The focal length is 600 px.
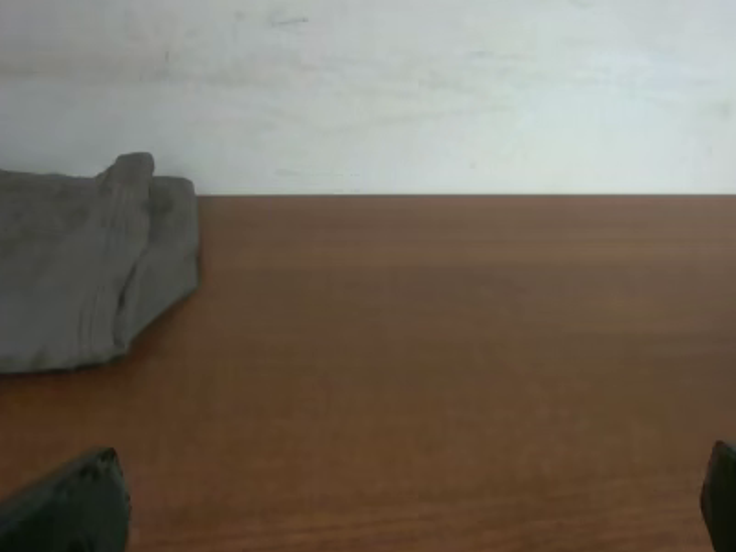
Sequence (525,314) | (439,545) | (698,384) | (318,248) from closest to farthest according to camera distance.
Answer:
1. (439,545)
2. (698,384)
3. (525,314)
4. (318,248)

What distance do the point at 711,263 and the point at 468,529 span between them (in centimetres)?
37.2

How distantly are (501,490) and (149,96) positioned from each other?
1.559 ft

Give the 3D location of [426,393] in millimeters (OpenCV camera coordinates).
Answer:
(37, 73, 370)

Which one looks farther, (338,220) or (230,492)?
(338,220)

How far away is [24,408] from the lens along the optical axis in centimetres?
36.1

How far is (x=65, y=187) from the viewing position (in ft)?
1.748

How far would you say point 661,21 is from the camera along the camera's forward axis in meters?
0.548

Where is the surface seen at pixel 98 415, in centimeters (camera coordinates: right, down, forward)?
(-15.4, 8.0, 35.6)

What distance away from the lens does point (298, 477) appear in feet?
1.036

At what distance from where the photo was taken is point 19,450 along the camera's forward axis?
1.096 ft

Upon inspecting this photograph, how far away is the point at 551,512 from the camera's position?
0.962ft

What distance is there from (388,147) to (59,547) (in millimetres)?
554

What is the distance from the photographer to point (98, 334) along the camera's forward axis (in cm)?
38.3

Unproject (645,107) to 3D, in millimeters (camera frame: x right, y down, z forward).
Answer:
(289, -176, 592)

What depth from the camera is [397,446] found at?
1.094ft

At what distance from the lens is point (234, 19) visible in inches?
21.35

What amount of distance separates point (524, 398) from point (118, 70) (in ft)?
1.521

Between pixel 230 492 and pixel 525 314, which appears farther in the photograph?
pixel 525 314

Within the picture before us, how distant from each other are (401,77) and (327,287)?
0.230m

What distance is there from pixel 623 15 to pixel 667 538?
47.3cm

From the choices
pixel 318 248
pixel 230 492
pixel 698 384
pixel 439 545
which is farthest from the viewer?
pixel 318 248
